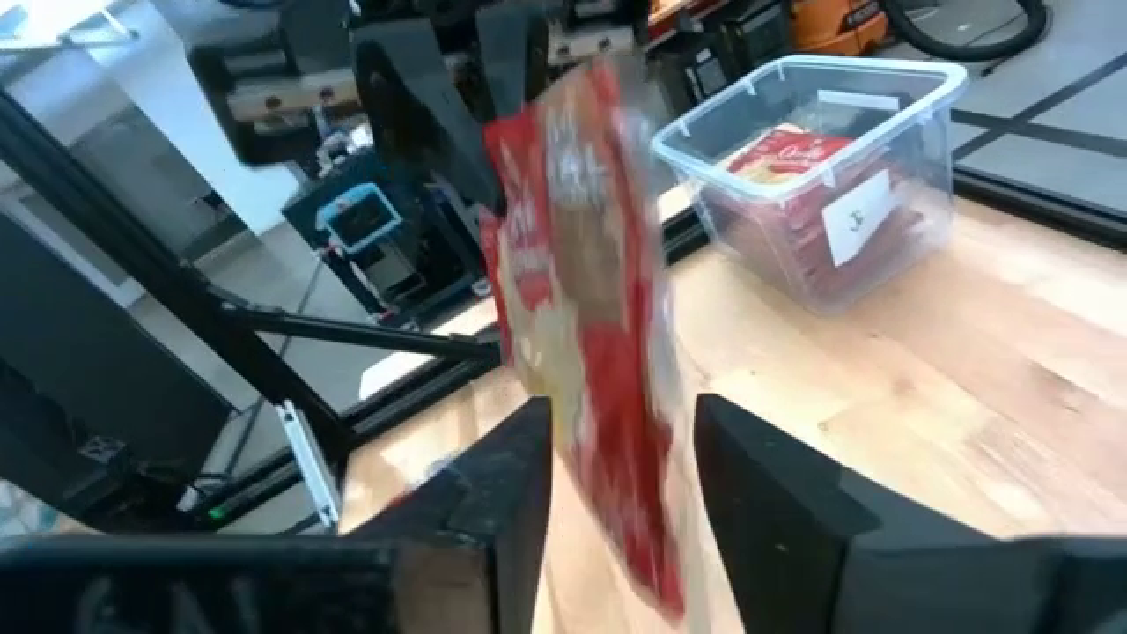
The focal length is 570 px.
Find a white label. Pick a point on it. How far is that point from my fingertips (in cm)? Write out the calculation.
Where the fingertips would meet: pixel (620, 417), depth ≈ 10.9 cm
White label: pixel (854, 213), depth ≈ 44.8 cm
Ahead = object depth - fingertip depth = 44.8 - 10.9 = 33.9 cm
Right of the fingertips ≈ 21.9 cm
Down from the fingertips ≈ -10.3 cm
Total distance = √(ahead² + right² + down²) = √(33.9² + 21.9² + (-10.3)²) = 41.7 cm
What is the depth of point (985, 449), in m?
0.355
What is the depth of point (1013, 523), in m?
0.319
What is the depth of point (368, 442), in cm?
72.0
